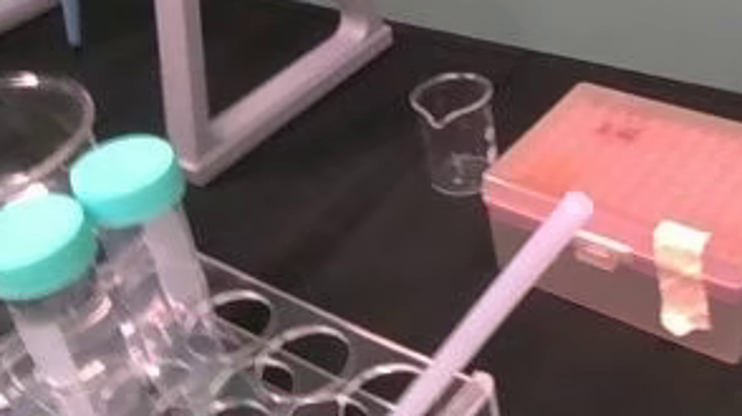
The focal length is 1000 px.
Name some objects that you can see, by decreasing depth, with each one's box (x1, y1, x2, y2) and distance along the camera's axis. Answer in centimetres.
small glass beaker: [409, 71, 497, 197], 49.3 cm
clear tube with teal cap: [71, 134, 212, 345], 31.4 cm

